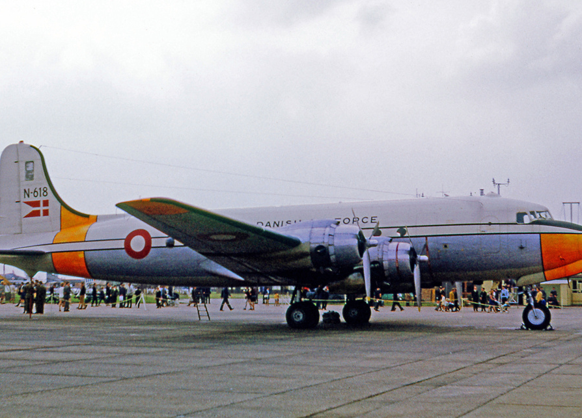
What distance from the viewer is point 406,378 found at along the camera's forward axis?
8.60m

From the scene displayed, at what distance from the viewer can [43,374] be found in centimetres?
895

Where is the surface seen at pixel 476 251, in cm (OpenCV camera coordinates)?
(574, 131, 1863)

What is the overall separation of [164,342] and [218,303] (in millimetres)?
38758

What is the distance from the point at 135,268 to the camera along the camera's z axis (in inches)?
868

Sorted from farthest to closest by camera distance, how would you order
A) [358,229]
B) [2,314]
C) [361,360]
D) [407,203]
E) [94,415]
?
[2,314] → [407,203] → [358,229] → [361,360] → [94,415]

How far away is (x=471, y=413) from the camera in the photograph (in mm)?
6104

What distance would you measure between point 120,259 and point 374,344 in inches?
476

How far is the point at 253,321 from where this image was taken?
22821 millimetres

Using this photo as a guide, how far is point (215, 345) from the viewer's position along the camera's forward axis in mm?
13230

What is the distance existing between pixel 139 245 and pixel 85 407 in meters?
15.9

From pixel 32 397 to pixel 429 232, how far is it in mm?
14357

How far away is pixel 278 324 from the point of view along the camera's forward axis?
69.1 ft

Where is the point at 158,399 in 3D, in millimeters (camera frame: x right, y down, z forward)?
(-1538, 2216, 6950)

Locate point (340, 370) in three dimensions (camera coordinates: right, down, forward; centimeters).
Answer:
(77, 254, 938)

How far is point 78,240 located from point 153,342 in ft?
34.6

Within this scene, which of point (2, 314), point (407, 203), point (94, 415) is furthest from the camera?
point (2, 314)

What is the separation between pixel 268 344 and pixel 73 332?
22.4ft

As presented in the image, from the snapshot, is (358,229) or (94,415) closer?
(94,415)

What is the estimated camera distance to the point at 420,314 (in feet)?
97.8

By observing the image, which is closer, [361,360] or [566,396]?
[566,396]

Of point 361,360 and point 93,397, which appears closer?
point 93,397

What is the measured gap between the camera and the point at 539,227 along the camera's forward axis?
60.4 ft
